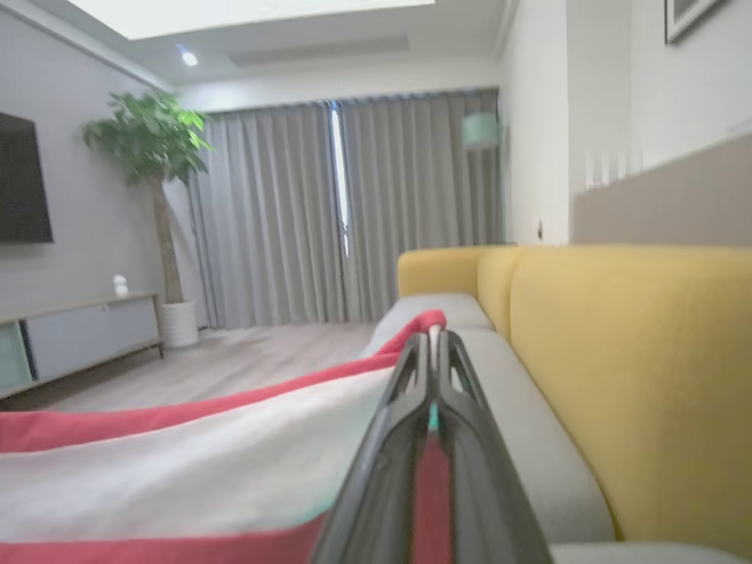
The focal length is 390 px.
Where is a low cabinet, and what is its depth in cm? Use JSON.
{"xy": [37, 345], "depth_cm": 185.7}
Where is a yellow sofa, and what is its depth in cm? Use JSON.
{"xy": [680, 375], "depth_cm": 48.5}
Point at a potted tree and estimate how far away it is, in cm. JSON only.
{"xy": [150, 149], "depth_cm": 274.6}
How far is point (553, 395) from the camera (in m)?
0.92
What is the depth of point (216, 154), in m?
3.52
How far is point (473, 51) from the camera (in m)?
3.19
